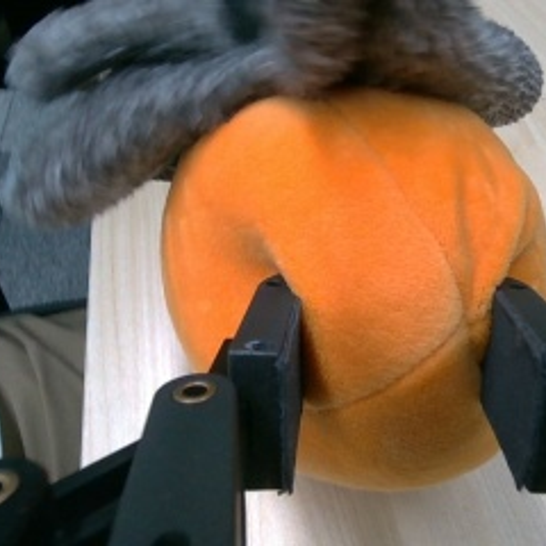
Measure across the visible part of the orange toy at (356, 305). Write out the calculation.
True size: about 7.8 cm
Edge pixels: (356, 89), (356, 485)
Size in pixels = 485 - 89 = 396 px
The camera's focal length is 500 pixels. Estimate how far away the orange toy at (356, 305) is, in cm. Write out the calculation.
Depth = focal length * true size / size in pixels = 500 * 7.8 / 396 = 9.8 cm
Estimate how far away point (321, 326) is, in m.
0.087
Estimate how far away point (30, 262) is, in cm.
104.9
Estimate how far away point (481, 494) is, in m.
0.176
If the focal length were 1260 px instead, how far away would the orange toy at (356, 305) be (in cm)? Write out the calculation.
Depth = focal length * true size / size in pixels = 1260 * 7.8 / 396 = 24.8 cm
